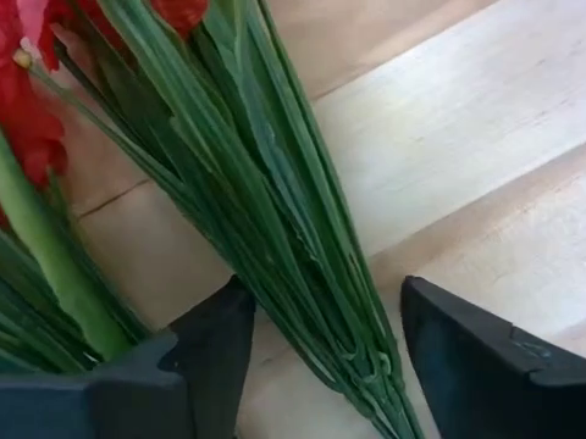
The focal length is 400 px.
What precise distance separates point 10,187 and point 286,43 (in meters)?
0.069

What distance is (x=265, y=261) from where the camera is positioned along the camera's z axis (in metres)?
0.096

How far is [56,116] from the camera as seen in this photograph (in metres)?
0.096

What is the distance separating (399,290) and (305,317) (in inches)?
1.09

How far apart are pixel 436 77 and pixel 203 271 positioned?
78mm

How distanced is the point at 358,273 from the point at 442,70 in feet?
0.182

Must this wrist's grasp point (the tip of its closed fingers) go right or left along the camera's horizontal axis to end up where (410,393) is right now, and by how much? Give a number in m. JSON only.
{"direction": "right", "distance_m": 0.023}

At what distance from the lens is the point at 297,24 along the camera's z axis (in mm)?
97

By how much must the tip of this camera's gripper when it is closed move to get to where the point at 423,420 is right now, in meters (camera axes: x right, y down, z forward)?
(0.027, 0.037, 0.002)

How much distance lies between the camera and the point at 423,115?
0.331 ft

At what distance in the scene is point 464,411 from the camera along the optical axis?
74mm

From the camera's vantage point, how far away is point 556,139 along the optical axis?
10.2 cm

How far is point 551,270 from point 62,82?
0.443 feet

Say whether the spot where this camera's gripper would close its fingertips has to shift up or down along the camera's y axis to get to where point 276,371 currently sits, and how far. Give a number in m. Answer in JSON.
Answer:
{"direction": "down", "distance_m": 0.022}

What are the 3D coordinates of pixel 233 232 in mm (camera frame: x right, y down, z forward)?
(-14, 3, 94)

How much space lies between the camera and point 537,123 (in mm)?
101

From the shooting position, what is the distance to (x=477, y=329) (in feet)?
0.239

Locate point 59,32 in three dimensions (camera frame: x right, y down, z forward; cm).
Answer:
(-5.5, -4.4, 9.2)

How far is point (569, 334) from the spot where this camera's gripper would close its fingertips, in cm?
6.9

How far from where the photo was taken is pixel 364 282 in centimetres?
9.9

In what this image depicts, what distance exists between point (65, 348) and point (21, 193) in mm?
41

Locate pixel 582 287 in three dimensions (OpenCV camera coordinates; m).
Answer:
(0.080, 0.019, 0.108)
